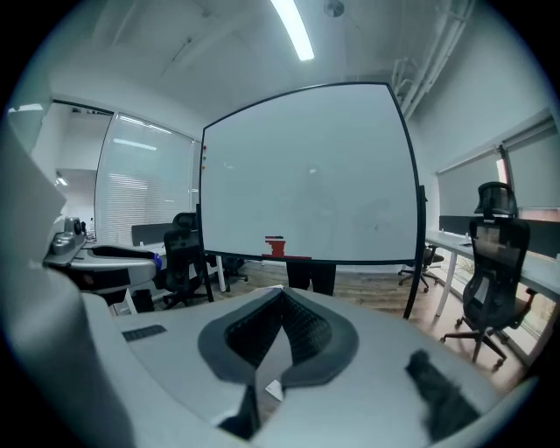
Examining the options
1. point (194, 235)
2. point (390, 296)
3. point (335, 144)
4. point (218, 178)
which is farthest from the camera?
point (390, 296)

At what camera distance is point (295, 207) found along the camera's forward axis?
58.7 cm

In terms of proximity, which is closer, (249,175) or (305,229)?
(305,229)

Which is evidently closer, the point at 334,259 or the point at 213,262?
the point at 334,259

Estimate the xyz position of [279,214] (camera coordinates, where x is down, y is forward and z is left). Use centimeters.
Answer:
(-4.0, 61.5, 0.9)

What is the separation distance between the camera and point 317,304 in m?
0.072

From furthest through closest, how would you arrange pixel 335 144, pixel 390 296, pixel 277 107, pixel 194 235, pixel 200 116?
pixel 200 116, pixel 390 296, pixel 194 235, pixel 277 107, pixel 335 144

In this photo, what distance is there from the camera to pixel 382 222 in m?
0.463

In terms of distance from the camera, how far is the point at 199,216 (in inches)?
31.97

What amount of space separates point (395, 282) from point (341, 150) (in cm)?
236.3

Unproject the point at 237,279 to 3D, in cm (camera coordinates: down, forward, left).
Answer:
(103.3, 225.0, 80.6)

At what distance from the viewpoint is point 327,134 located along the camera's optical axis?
0.511m

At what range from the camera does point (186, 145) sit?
1812 mm

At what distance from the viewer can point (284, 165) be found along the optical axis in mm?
590

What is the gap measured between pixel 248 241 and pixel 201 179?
0.550 metres

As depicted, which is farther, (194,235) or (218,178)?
(194,235)

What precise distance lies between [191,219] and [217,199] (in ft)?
1.958

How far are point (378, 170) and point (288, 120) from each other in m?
0.486

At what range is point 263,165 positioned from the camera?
2.060 feet

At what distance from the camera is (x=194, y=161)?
2.010 metres

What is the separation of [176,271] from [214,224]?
815 mm

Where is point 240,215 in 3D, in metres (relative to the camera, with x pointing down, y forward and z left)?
(-0.042, 0.695, 0.223)

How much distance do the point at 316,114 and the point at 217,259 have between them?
1958mm
